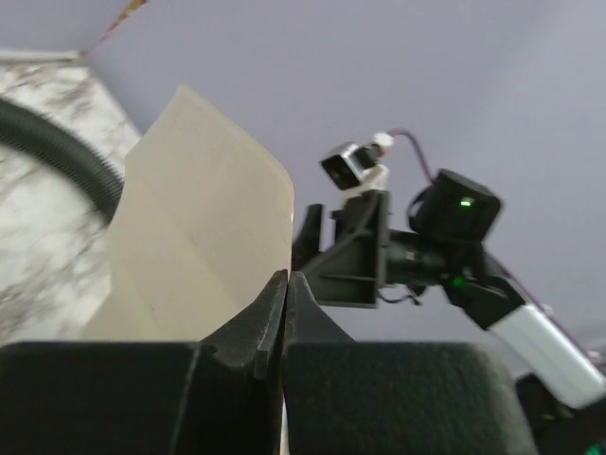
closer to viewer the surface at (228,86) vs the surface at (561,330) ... The surface at (561,330).
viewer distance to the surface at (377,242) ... 31.3 centimetres.
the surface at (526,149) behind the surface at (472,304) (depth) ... 24.3 centimetres.
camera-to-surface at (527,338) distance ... 41.8 centimetres.
